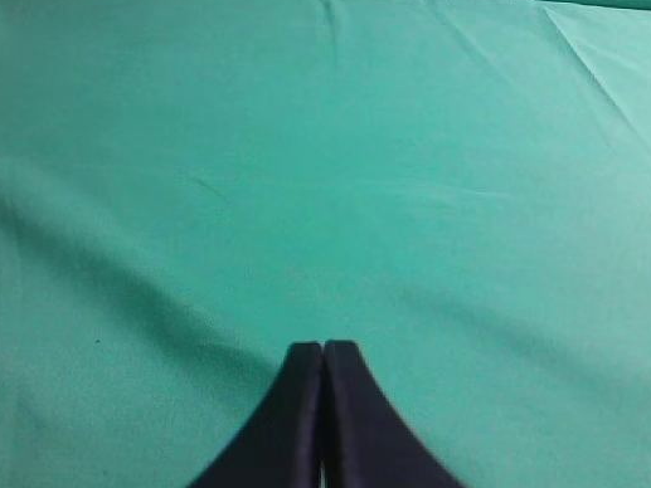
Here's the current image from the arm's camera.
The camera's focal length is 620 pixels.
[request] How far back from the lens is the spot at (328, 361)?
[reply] 0.107 meters.
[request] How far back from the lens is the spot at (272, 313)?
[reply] 0.259 meters.
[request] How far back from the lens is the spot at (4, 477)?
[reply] 0.199 meters.
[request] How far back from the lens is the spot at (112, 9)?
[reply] 0.460 meters.
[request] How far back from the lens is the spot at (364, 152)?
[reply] 0.350 meters.
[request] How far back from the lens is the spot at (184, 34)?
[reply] 0.438 meters.
